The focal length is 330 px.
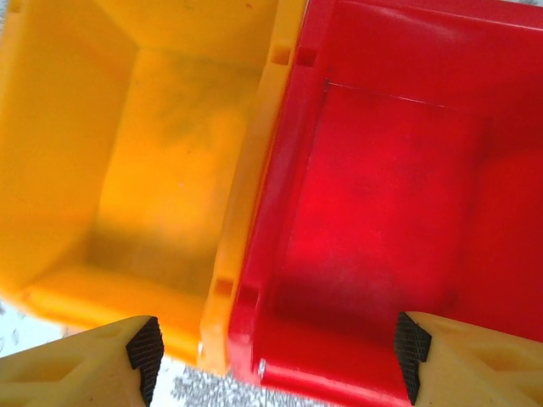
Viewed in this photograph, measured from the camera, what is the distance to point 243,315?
0.391 feet

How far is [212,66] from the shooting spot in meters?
0.204

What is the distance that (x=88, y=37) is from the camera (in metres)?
0.166

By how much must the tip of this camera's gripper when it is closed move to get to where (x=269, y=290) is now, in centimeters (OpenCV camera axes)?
(-0.3, 0.2, 5.1)

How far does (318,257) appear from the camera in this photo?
192 mm

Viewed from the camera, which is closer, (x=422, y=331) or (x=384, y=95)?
(x=422, y=331)

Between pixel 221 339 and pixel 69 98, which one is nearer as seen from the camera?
pixel 221 339

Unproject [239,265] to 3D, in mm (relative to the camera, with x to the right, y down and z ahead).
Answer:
(-12, 23, 120)

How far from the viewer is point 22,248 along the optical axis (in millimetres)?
158

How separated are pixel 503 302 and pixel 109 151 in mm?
233

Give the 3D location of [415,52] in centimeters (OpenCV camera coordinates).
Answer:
(6.2, -6.7, 14.5)

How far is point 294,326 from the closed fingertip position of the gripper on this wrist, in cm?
10.1

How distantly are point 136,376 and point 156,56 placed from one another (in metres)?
0.191

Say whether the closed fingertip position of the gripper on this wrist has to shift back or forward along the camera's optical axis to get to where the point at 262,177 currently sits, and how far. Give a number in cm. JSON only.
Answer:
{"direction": "forward", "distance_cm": 2.8}

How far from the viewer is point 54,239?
0.177m

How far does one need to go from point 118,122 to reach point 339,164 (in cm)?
13.9

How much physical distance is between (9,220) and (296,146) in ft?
0.438

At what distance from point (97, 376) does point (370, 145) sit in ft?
0.562

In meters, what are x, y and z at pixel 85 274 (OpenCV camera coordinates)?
(-0.109, 0.041, 0.190)

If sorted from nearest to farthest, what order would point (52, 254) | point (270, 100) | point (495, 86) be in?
point (270, 100)
point (495, 86)
point (52, 254)

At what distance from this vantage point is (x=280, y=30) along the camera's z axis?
0.123 m

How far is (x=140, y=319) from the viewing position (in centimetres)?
8.5

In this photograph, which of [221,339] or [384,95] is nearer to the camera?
[221,339]

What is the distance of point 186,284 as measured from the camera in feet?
0.653

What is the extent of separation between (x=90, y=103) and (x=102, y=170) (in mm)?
42

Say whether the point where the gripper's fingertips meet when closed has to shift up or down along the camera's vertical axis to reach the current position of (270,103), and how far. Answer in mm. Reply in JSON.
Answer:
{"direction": "up", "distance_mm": 72}

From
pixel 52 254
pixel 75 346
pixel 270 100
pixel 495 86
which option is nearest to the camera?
pixel 75 346
